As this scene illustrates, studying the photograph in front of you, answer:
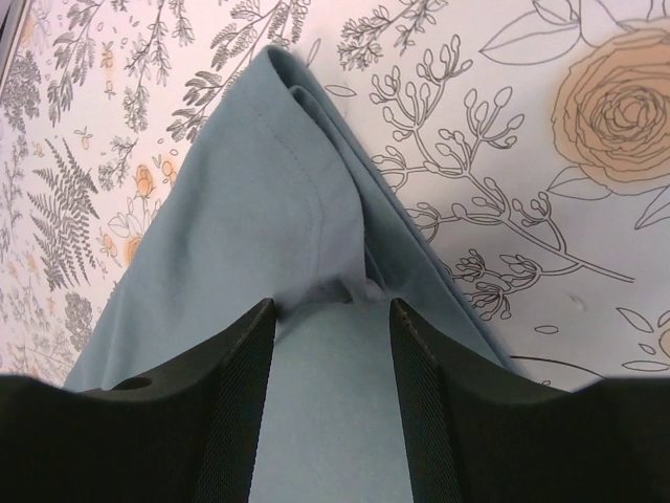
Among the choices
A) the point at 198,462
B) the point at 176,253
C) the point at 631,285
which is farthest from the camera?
the point at 176,253

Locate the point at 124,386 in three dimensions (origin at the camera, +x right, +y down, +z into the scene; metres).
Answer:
(-0.039, 0.024, 0.074)

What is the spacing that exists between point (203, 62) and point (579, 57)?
0.15 m

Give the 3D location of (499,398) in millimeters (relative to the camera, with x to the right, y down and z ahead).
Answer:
(25, 22, 63)

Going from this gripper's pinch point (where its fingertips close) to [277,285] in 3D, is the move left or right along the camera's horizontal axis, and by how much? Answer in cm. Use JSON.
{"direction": "left", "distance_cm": 2.5}

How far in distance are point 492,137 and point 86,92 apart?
24.7cm

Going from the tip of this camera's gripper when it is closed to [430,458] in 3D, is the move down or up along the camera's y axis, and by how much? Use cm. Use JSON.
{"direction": "down", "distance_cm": 2.3}

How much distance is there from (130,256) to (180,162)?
0.303 ft

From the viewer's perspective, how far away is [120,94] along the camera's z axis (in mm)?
232

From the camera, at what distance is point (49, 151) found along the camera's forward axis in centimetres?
30.0

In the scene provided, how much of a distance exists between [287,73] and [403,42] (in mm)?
49

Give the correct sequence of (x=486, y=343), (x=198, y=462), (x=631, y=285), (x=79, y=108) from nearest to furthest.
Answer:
(x=198, y=462) < (x=631, y=285) < (x=486, y=343) < (x=79, y=108)

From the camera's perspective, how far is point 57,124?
28.3 cm

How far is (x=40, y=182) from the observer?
32.3 cm

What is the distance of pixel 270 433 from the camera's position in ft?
0.76

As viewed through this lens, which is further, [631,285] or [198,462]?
[631,285]

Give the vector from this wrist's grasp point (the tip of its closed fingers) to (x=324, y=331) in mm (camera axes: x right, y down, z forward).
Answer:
(-4, 15, 39)

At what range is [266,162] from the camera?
17.5 cm

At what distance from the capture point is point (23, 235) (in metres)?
0.37

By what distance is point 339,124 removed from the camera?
15.6 cm

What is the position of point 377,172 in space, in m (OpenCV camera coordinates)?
(0.016, -0.031, 0.152)

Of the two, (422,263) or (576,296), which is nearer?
(576,296)

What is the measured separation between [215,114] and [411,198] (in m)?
0.10

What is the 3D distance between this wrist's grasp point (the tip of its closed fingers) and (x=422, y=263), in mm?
37

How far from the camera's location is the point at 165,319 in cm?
25.2

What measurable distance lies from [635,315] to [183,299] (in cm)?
21.2

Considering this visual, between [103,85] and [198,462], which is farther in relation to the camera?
[103,85]
